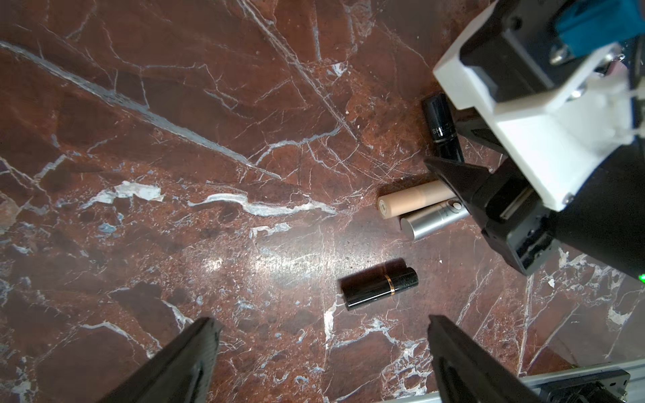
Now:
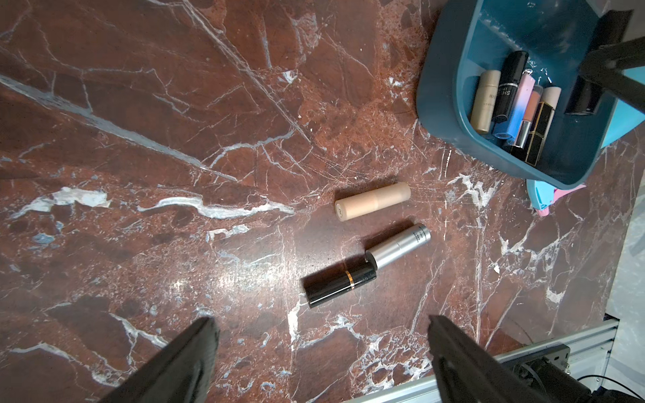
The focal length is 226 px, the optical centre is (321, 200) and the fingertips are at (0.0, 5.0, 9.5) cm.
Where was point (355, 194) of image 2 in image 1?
[400, 190]
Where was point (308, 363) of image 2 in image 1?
[341, 363]
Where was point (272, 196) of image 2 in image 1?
[315, 195]
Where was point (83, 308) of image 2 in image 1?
[139, 294]
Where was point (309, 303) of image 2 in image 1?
[346, 305]
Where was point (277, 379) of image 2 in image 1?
[311, 374]
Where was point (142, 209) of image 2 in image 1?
[192, 204]
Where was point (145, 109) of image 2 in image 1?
[196, 106]
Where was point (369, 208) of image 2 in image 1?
[415, 205]
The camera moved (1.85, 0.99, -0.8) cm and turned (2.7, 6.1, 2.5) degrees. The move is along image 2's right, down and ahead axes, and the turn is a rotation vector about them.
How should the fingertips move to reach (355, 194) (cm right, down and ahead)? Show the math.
Same point in image 1: (400, 190)
Lens distortion: small
Without the rotation = (400, 190) rotated by (-2.7, -6.1, -2.5) degrees = (374, 198)
Disparity in x = 374 - 355 = 19 px
Pixels from centre = 374 - 321 = 53 px
Depth = (focal length * move right - pixels from centre * move ahead) / disparity = (226 * 1.85 - 53 * (-0.8)) / 19 = (418.1 - (-42.4)) / 19 = 460.5 / 19 = 24.2 cm
Right of the camera = (x - centre x) * depth / focal length = (355 - 321) * 24.2 / 226 = 3.6 cm
Down from the camera = (y - centre y) * depth / focal length = (194 - 200) * 24.2 / 226 = -0.6 cm
Offset = (right, down, depth) - fingertips = (3.6, -0.6, 24.2) - (0.0, 5.0, 9.5) = (3.6, -5.6, 14.7) cm
If I closed now, would that point be between the fingertips? no
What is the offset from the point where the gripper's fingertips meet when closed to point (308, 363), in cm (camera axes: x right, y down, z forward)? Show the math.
Same point in image 1: (341, 363)
Lens distortion: small
Without the rotation = (341, 363) rotated by (-2.7, -6.1, -2.5) degrees = (325, 378)
Disparity in x = 325 - 308 = 17 px
Pixels from centre = 325 - 321 = 4 px
Depth = (focal length * move right - pixels from centre * move ahead) / disparity = (226 * 1.85 - 4 * (-0.8)) / 17 = (418.1 - (-3.2)) / 17 = 421.3 / 17 = 24.8 cm
Right of the camera ~ -1.4 cm
Down from the camera ~ 16.8 cm
Offset = (right, down, depth) - fingertips = (-1.4, 16.8, 24.8) - (0.0, 5.0, 9.5) = (-1.4, 11.8, 15.3) cm
If I closed now, would that point be between the fingertips? no
